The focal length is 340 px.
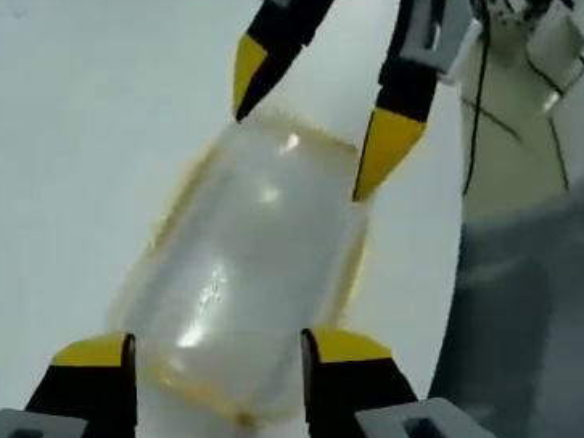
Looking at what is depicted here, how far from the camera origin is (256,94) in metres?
0.174

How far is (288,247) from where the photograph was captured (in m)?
0.267

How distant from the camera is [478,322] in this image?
0.297 m

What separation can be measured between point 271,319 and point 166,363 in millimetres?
79

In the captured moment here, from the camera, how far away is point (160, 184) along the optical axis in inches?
10.09

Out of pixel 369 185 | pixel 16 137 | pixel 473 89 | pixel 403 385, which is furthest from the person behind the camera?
pixel 473 89

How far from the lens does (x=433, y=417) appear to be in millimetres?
59

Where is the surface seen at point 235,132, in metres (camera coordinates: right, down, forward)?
(-0.050, -0.077, 0.297)

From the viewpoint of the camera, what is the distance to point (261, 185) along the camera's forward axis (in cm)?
28.3

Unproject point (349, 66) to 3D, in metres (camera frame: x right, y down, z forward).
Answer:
(0.077, -0.181, 0.386)

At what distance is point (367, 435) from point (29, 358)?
0.231m

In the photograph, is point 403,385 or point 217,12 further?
point 217,12

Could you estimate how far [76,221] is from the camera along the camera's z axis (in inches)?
8.75

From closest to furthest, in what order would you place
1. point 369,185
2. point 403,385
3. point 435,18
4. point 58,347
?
point 403,385
point 435,18
point 369,185
point 58,347

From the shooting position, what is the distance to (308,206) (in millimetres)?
287

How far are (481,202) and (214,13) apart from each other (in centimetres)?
158.4

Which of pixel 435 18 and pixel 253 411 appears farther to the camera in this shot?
pixel 253 411

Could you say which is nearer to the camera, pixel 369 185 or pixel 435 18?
pixel 435 18

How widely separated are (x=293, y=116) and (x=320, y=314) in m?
0.186

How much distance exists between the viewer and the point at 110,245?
22.4cm

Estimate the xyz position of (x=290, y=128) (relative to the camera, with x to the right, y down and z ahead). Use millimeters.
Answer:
(0, -85, 317)

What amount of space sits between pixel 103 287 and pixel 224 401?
0.116 metres

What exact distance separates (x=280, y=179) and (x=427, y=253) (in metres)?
0.154
